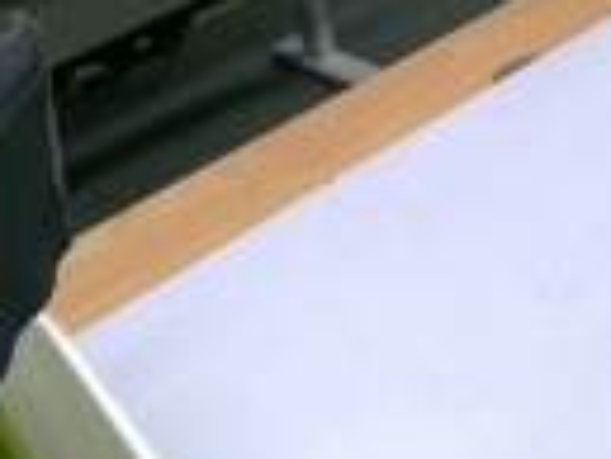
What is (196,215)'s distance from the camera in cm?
51.7

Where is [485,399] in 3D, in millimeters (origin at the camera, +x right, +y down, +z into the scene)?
(61, 56, 347)

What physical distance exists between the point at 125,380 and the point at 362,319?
91 millimetres

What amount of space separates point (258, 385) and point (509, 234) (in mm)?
118

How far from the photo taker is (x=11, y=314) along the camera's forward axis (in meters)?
0.10

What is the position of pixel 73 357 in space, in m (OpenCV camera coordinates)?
(-0.056, 0.030, 0.261)

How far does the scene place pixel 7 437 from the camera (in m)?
0.28

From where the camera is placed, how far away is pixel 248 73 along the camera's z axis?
6.994ft

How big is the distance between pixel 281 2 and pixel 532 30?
6.108ft

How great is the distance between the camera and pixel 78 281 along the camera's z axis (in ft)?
1.62

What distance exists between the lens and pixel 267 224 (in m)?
0.46

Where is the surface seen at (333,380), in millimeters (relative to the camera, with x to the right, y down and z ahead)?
(11, 53, 372)

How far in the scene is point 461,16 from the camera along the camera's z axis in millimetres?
2079

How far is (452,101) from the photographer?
0.55 meters

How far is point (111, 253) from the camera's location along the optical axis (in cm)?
50.7

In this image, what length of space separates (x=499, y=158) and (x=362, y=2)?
6.038ft
